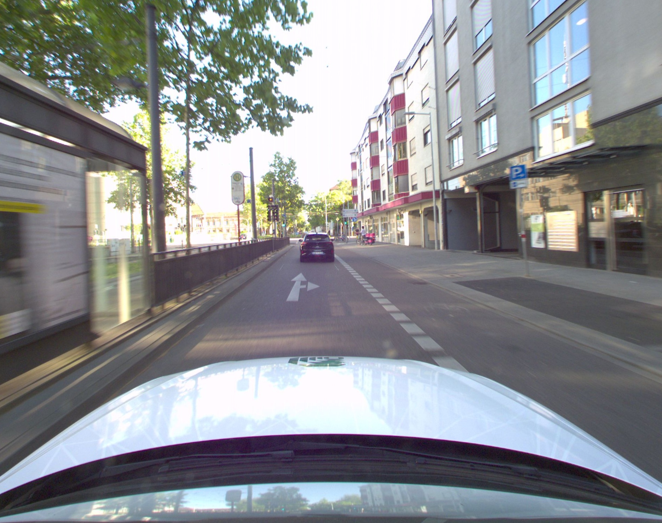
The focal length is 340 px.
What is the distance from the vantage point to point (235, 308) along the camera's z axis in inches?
260

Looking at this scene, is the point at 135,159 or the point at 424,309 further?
the point at 424,309

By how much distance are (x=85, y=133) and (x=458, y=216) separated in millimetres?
20952

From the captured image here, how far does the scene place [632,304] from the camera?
6497mm

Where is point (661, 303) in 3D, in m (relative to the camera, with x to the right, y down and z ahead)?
(5.78, 0.68, 6.42)

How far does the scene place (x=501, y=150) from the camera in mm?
14833

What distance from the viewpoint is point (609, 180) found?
9.85 m

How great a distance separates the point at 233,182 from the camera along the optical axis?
43.7ft

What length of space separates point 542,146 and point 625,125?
415cm

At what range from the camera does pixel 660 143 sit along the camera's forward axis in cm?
842

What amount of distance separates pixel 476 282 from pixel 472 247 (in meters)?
13.2

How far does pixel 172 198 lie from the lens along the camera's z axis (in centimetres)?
3460

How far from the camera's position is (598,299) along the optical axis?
6847 millimetres

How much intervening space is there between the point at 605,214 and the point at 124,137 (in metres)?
12.2

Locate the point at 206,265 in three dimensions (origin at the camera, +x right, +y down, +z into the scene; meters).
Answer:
(-2.97, 0.08, 7.96)

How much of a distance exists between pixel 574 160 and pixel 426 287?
20.6ft

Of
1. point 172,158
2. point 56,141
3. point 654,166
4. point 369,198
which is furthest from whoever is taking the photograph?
point 369,198

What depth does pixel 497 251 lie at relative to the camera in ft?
60.2

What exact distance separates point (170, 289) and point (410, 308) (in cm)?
452

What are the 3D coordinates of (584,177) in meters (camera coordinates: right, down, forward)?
(7.77, -2.60, 10.70)

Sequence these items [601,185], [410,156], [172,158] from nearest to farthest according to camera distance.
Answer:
[601,185] → [410,156] → [172,158]

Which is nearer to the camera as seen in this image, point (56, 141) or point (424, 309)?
point (56, 141)

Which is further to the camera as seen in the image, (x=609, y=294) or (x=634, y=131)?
(x=634, y=131)
